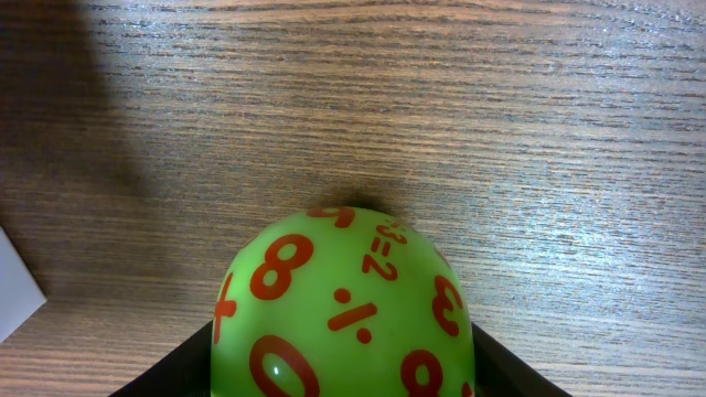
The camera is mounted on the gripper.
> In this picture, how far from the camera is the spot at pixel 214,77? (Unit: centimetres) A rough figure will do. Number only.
9
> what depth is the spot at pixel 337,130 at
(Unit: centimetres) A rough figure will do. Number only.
10
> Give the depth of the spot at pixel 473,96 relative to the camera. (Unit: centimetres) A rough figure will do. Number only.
9
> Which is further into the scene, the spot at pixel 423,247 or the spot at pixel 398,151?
spot at pixel 398,151
